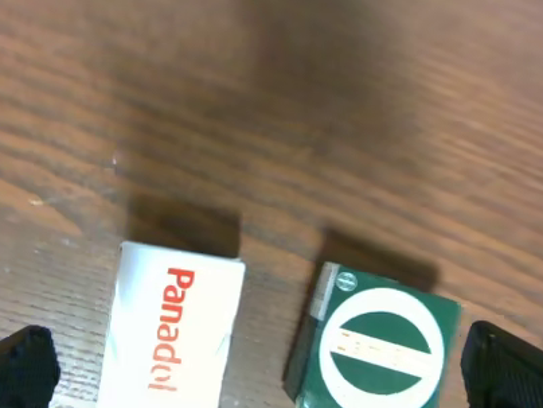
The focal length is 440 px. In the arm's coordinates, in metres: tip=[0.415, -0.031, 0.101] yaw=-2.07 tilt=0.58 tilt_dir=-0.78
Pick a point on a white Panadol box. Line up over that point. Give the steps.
White Panadol box: at (179, 286)
Where the gripper would land: (210, 295)
Error right in the image ≈ -0.012 m
Error up in the image ≈ 0.004 m
Image right, in the arm's axes = (cos(yaw), sin(yaw)) = (cos(-2.07), sin(-2.07)) = (-0.479, -0.878)
Image up, in the arm's axes = (-sin(yaw), cos(yaw)) = (0.878, -0.479)
Move = error right * image right + error up * image up = -0.012 * (-0.479, -0.878) + 0.004 * (0.878, -0.479) = (0.009, 0.009) m
Target = tip + move = (0.415, -0.031) + (0.009, 0.009) = (0.424, -0.022) m
Length of the move = sqrt(0.009^2 + 0.009^2) = 0.013 m
Lined up before the move (within 0.02 m)? 0.013 < 0.02, so yes
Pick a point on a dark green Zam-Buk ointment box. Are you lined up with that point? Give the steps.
Dark green Zam-Buk ointment box: at (372, 346)
Where the gripper would land: (210, 295)
Error right in the image ≈ 0.071 m
Error up in the image ≈ -0.023 m
Image right, in the arm's axes = (cos(yaw), sin(yaw)) = (cos(-2.07), sin(-2.07)) = (-0.479, -0.878)
Image up, in the arm's axes = (-sin(yaw), cos(yaw)) = (0.878, -0.479)
Move = error right * image right + error up * image up = 0.071 * (-0.479, -0.878) + (-0.023) * (0.878, -0.479) = (-0.054, -0.051) m
Target = tip + move = (0.415, -0.031) + (-0.054, -0.051) = (0.361, -0.082) m
Length of the move = sqrt((-0.054)^2 + (-0.051)^2) = 0.074 m
Lined up (within 0.02 m)? 0.074 >= 0.02, so no
